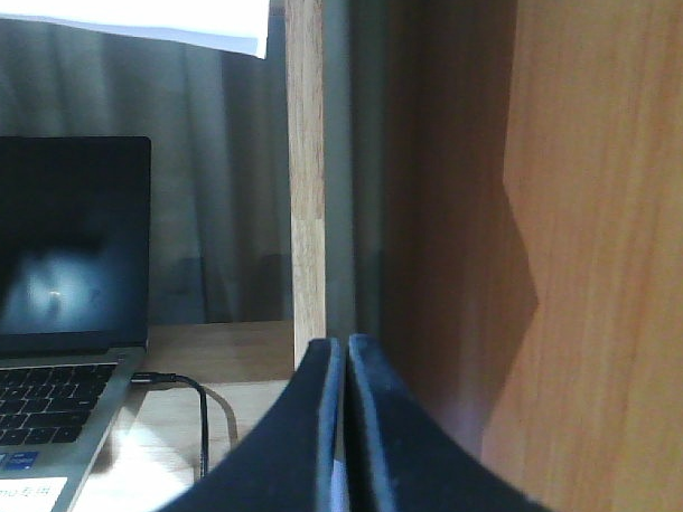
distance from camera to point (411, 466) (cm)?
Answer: I'd say 7.2 cm.
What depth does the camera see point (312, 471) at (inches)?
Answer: It's about 2.8 in away.
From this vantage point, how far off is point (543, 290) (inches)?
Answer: Estimated at 12.8 in.
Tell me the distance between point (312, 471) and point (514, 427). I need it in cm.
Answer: approx 34.2 cm
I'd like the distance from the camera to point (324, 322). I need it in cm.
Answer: Somewhere near 31.2 cm.
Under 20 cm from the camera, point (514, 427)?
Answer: No.
